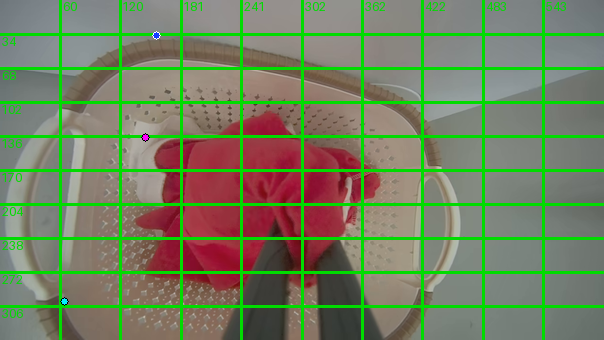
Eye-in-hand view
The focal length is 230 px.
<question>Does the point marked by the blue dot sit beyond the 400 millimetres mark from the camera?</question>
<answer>no</answer>
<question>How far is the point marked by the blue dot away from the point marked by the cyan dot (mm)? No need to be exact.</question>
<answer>209 millimetres</answer>
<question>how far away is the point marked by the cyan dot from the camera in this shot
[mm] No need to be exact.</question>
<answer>147 millimetres</answer>
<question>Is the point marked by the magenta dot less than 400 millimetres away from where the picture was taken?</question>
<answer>yes</answer>
